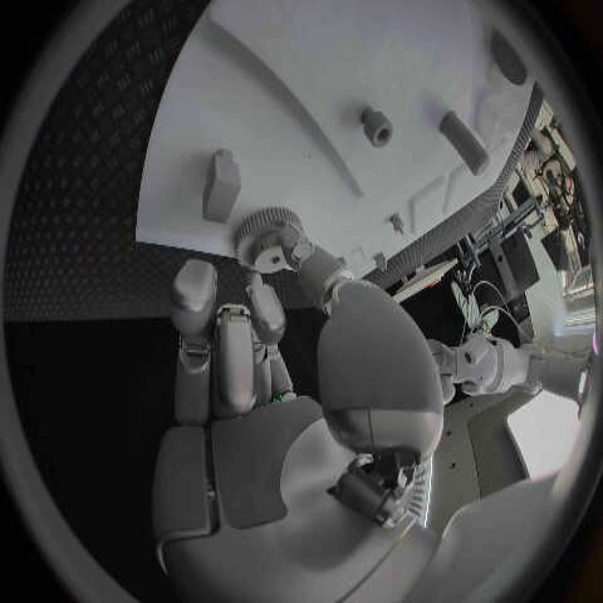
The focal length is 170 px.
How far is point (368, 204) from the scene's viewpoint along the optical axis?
0.487 ft

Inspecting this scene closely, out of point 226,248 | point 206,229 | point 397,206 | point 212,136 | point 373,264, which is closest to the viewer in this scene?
point 212,136

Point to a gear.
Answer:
[265, 238]

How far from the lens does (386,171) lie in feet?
0.337

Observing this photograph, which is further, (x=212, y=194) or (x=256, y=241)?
(x=256, y=241)

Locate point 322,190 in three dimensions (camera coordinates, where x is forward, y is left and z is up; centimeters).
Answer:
(11.8, -1.9, 6.7)

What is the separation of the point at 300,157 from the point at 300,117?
22 millimetres

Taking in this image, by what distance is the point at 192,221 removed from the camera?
3.84 inches

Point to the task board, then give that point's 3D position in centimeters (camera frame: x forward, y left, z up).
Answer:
(290, 113), at (6.4, 0.3, 7.4)

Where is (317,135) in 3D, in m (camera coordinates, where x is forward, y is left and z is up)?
(0.078, -0.012, 0.075)

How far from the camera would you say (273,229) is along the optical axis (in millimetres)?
121

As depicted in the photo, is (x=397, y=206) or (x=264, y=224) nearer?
(x=264, y=224)

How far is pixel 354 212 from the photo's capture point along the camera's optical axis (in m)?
0.155

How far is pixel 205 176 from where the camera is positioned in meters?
0.076

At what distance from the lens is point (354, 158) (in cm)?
8.6

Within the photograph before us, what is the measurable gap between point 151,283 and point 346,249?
230mm

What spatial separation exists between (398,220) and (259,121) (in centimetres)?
18.3

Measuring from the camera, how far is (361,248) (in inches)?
8.76

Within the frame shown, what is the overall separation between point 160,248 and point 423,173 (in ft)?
0.800
